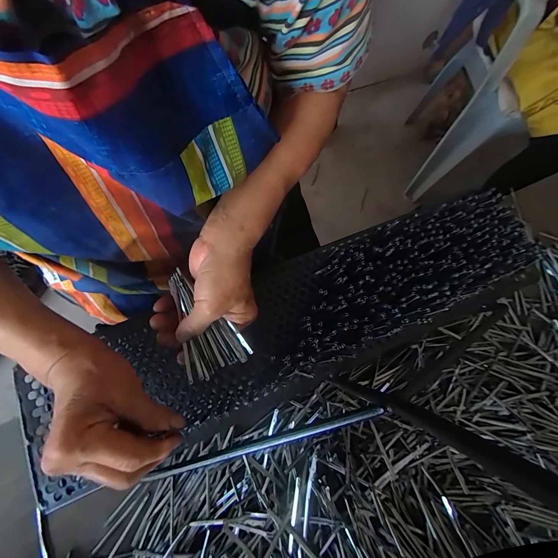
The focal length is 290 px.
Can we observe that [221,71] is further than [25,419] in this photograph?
No

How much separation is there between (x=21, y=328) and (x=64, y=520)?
0.264m

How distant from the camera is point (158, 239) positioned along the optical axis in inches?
12.24

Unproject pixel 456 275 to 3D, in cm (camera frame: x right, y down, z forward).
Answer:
(20.0, -0.6, 32.5)

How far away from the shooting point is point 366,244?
326mm

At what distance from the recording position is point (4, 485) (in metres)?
0.354

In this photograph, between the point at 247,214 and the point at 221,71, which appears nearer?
the point at 221,71

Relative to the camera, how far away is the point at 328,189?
1.130 m

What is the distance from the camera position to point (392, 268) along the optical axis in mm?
319

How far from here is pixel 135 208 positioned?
25.5cm

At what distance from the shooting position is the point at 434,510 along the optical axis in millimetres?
334

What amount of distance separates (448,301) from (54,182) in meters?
0.378

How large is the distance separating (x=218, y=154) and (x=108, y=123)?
88 mm

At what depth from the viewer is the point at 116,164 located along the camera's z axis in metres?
0.165

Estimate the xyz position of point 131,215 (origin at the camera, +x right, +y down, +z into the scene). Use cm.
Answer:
(-13.2, -5.8, 25.5)

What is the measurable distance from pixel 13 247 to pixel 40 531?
33.4 cm

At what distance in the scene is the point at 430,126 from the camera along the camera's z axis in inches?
50.19

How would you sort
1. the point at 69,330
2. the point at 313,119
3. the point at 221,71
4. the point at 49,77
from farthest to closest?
the point at 313,119
the point at 69,330
the point at 221,71
the point at 49,77

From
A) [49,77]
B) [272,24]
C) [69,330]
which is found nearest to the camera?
[49,77]

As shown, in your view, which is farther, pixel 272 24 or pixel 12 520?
pixel 12 520

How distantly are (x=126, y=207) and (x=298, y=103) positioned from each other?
190mm

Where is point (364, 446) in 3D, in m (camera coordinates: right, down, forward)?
(0.101, 0.195, 0.354)

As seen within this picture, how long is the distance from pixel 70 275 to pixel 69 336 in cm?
13.5
